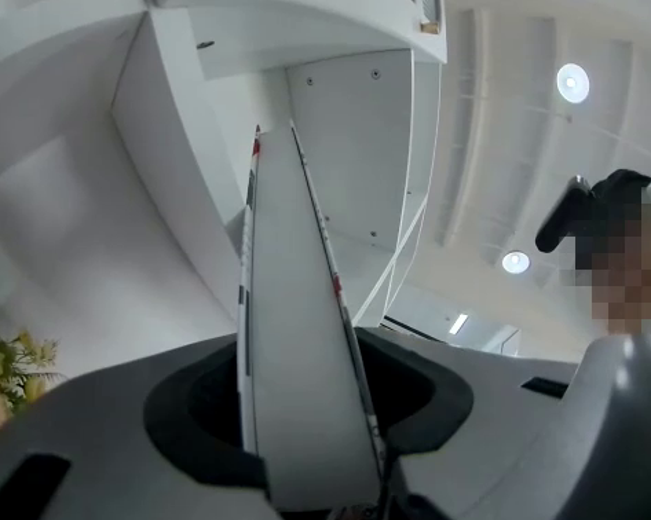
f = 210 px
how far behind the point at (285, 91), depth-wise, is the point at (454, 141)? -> 21.3 centimetres
